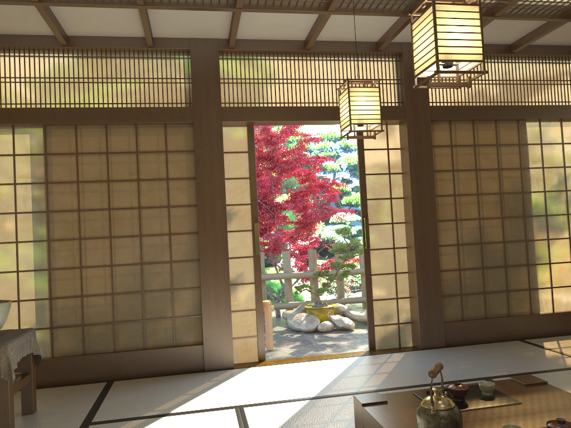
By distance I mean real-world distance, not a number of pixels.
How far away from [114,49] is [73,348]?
8.69 feet

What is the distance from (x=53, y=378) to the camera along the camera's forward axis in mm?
4182

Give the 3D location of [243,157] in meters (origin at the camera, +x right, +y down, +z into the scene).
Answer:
(-0.40, -0.54, 4.72)

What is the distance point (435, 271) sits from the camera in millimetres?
4799

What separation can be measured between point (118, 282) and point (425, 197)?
2969 mm

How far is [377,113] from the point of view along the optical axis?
10.6 feet

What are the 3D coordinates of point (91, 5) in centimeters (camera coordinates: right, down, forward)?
(-140, -151, 357)

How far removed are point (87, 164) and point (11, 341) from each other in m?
1.75

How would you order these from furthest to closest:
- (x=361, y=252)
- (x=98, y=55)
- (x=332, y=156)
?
(x=332, y=156), (x=361, y=252), (x=98, y=55)

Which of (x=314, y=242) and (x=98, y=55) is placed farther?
(x=314, y=242)

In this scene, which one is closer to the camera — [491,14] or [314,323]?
[491,14]

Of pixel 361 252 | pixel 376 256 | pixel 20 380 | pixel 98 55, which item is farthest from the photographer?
pixel 361 252

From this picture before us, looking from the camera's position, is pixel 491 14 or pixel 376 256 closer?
pixel 491 14

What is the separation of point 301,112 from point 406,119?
105cm

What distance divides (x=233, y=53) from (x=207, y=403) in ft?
10.1

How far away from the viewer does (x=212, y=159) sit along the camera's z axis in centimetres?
446

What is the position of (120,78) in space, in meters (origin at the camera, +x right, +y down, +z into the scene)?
(-1.49, -1.22, 4.44)

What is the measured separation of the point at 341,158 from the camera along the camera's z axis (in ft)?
37.0

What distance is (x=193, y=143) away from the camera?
4.53m

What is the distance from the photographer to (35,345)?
3.53 m

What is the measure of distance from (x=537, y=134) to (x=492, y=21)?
4.97 feet

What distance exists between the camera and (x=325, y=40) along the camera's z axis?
471 cm

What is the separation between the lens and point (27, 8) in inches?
148
